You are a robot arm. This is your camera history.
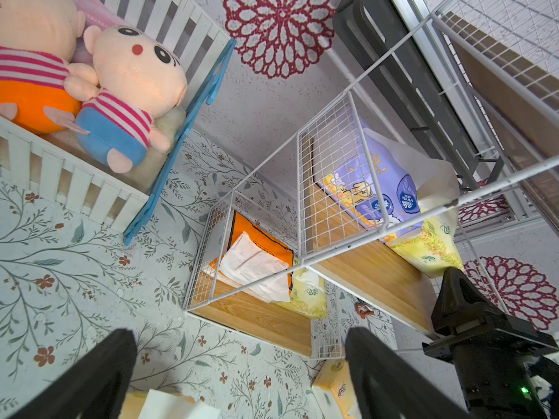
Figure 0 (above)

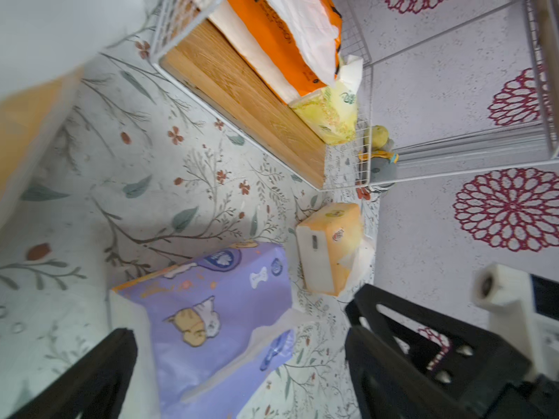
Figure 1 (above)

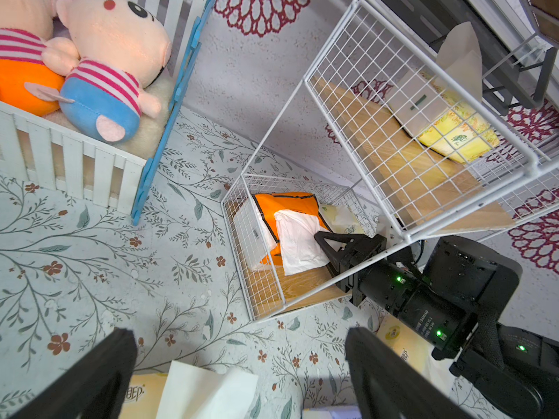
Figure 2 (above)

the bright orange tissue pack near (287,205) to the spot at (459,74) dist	261 millimeters.
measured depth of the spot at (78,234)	259 millimeters.
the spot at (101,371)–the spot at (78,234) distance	274 millimeters.
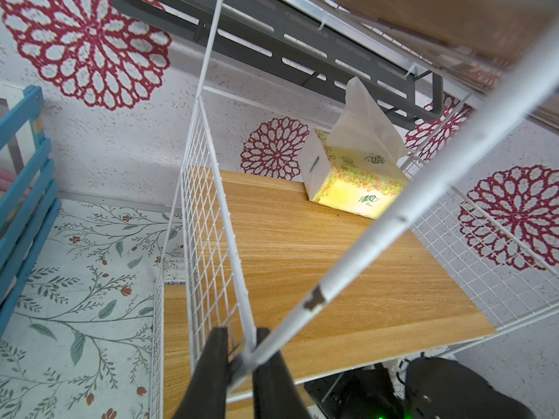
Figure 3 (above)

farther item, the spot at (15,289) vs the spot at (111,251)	The spot at (111,251).
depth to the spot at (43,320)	271 millimeters.
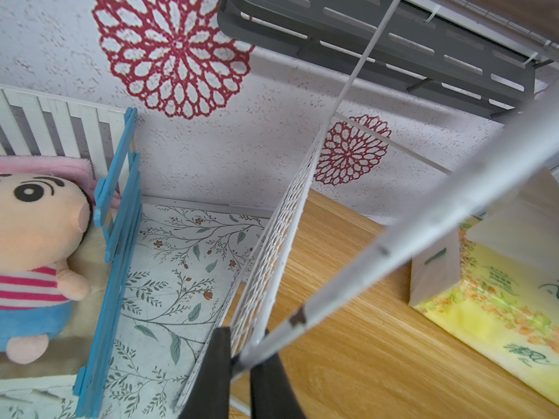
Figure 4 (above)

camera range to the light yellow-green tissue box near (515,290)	190 millimeters.
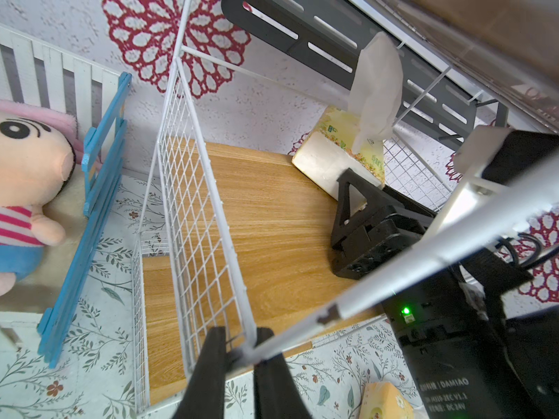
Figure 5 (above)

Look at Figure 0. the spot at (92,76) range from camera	259 millimeters.
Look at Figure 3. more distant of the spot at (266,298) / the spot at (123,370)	The spot at (123,370).
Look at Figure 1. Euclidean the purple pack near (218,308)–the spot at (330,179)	331 millimeters.
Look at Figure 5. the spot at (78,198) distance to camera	263 millimeters.
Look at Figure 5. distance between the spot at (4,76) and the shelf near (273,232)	379 millimeters.
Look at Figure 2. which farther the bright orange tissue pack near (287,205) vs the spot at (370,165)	The bright orange tissue pack near (287,205).
